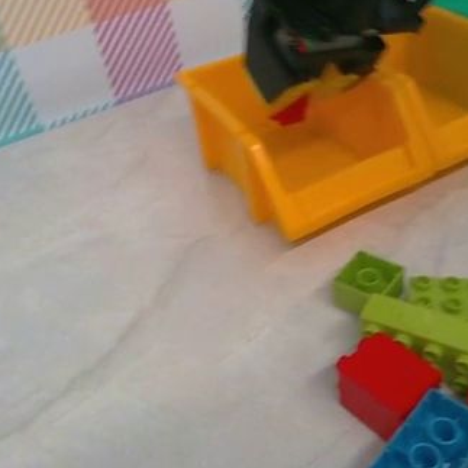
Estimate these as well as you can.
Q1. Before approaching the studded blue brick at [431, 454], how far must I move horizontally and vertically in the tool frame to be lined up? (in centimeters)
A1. 7.6 centimeters right, 12.9 centimeters down.

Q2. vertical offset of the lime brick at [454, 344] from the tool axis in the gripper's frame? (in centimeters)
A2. 10.5 centimeters down.

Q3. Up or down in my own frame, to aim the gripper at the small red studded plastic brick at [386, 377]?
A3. Down.

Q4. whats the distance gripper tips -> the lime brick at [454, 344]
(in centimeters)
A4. Roughly 20.8 centimeters.

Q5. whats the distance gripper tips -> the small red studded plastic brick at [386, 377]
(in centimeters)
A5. Roughly 18.9 centimeters.

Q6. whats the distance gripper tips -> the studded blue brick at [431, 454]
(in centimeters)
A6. Roughly 18.5 centimeters.

